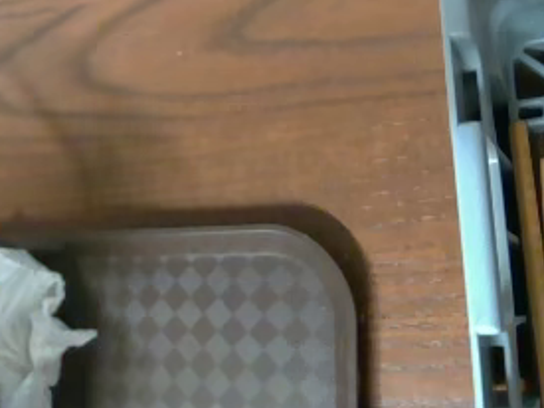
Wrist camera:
Looking at this photo, what's the depth of the spot at pixel column 438, row 329 (inches)? Answer in JSON.
=> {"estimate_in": 11.6}
Looking at this photo, what's the depth of the spot at pixel column 109, row 48 (inches)? Answer in JSON.
=> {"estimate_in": 15.8}
Looking at this photo, what's the depth of the spot at pixel column 88, row 94 (inches)? Answer in JSON.
=> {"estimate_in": 15.9}
Looking at this photo, what's the depth of the spot at pixel column 179, row 64 (inches)? Answer in JSON.
=> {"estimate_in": 14.9}
Looking at this photo, what's the depth of the spot at pixel column 505, row 284 (inches)? Answer in JSON.
=> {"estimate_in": 8.1}
Looking at this photo, what's the depth of the spot at pixel column 537, row 6 (inches)? Answer in JSON.
=> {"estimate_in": 9.9}
how far between the spot at pixel column 88, row 94 and the spot at pixel column 438, row 329
Measure in inches. Answer in JSON.
=> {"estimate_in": 10.0}
